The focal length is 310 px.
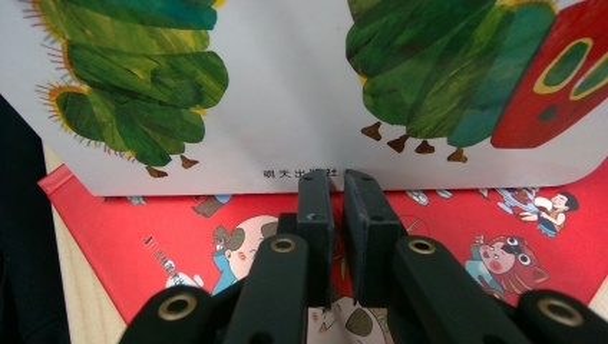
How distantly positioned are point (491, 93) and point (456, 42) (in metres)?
0.017

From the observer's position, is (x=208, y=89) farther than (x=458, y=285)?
Yes

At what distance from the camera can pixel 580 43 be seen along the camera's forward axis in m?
0.067

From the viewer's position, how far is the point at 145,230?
4.62 inches

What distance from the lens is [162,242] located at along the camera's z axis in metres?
0.115

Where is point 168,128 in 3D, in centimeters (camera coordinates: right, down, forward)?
(-3.6, -1.2, 8.4)

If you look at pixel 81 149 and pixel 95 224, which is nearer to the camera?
pixel 81 149

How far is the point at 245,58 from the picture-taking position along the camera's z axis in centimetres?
6.9

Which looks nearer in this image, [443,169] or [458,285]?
[458,285]

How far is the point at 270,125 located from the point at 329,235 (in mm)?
33

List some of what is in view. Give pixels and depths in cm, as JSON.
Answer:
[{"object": "caterpillar cover", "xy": [287, 108], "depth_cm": 7.8}, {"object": "red book", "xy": [504, 215], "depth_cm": 10.8}]

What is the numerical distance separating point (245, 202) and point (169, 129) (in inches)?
1.72

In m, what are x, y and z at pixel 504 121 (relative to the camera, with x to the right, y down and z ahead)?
(0.051, -0.013, 0.079)

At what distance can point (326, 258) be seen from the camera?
0.069m

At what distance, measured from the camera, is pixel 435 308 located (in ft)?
0.158

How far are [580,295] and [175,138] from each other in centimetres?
13.0

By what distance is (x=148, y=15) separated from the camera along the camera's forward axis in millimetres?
63

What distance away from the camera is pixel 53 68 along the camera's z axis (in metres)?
0.073
